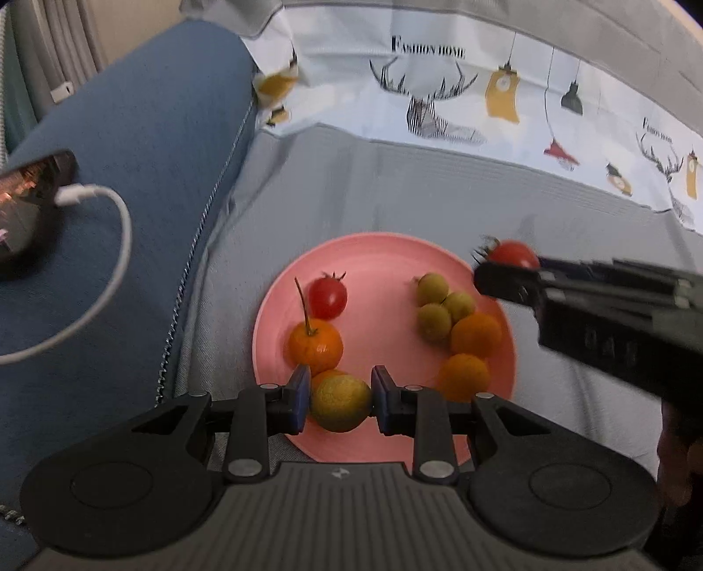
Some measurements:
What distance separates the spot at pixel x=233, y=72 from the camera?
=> 315 millimeters
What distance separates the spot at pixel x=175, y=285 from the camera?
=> 221 millimeters
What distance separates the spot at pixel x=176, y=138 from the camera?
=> 216 millimeters
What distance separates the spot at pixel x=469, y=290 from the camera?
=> 266 millimeters
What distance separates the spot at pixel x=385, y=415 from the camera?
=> 102 millimeters
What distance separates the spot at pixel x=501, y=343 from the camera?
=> 239 millimeters
